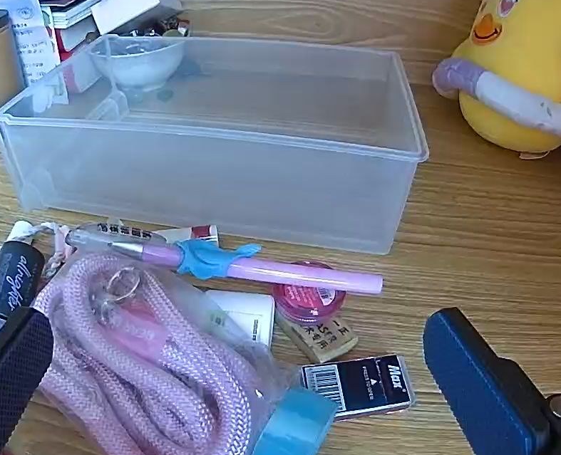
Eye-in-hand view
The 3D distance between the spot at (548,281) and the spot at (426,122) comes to 20.4 centimeters.
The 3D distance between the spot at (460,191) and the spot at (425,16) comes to 21.4 centimeters.
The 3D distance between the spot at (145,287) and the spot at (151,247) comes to 1.9 centimeters.
